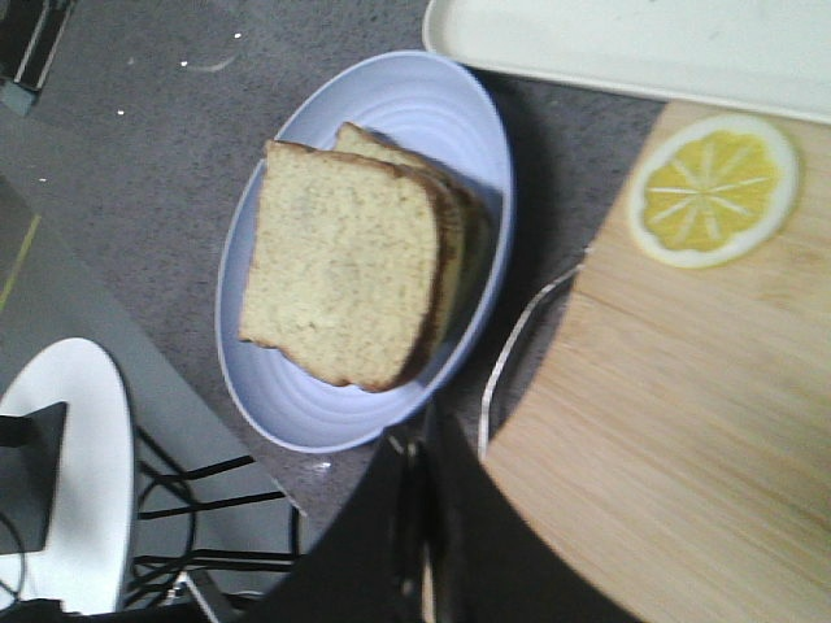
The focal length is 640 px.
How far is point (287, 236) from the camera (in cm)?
33.2
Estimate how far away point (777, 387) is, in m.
0.211
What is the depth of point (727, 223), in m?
0.229
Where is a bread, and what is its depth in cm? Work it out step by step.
Pixel: (353, 284)
Edges: (334, 384), (371, 159)
Apparent size = sqrt((371 - 334)^2 + (384 - 159)^2) = 228 px
Physical size ≈ 10.8 cm
Distance = focal length * physical size / apparent size = 640 * 10.8 / 228 = 30.3 cm
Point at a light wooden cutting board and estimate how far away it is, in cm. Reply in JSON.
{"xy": [662, 451], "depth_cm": 22.9}
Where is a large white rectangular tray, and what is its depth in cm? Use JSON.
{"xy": [751, 55], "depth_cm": 25.2}
